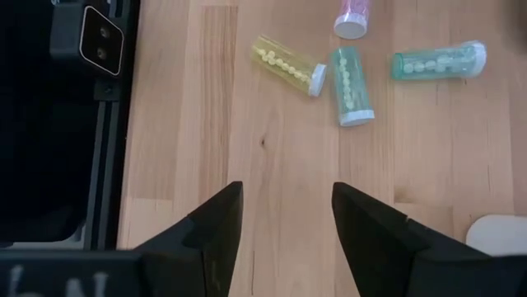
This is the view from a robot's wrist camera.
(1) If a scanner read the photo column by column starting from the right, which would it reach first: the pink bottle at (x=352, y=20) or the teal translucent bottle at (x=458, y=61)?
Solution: the teal translucent bottle
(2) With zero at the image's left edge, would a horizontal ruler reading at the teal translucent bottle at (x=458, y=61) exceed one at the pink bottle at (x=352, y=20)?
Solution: yes
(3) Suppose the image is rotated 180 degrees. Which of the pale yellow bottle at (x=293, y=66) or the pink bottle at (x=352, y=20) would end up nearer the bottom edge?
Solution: the pink bottle
